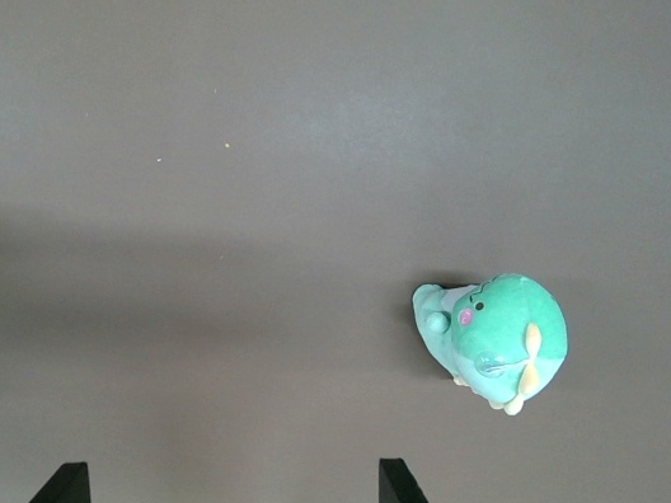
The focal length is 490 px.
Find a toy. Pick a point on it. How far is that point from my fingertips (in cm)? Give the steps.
Where the fingertips would meet: pixel (234, 469), depth: about 16.4 cm
Toy: pixel (497, 332), depth: about 44.6 cm
Ahead = object depth - fingertip depth = 44.6 - 16.4 = 28.2 cm
Right of the fingertips: about 22.0 cm
Down from the fingertips: about -2.2 cm
Straight-line distance = sqrt(ahead^2 + right^2 + down^2) = sqrt(28.2^2 + 22.0^2 + (-2.2)^2) = 35.8 cm
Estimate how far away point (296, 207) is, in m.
0.594
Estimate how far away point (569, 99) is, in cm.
55.3
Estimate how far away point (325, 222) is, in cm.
59.6
